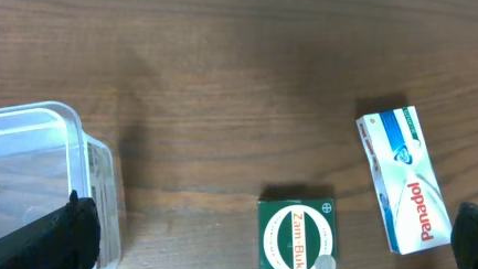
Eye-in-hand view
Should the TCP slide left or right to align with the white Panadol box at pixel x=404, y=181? Right
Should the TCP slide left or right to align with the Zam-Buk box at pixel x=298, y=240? Right
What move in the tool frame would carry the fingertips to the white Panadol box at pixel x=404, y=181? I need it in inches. 4.3 inches to the right / 4.7 inches down / 6.9 inches forward
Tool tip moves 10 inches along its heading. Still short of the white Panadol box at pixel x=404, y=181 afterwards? No
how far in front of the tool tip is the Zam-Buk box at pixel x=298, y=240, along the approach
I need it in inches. Around 5.6 inches
